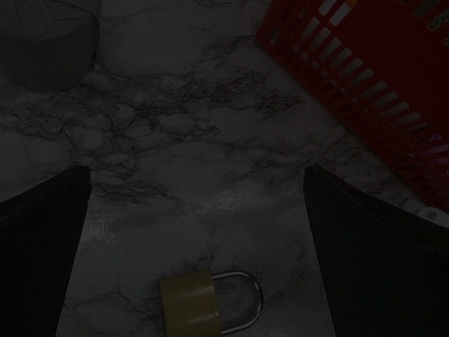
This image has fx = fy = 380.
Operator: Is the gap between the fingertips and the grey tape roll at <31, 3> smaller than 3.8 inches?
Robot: nope
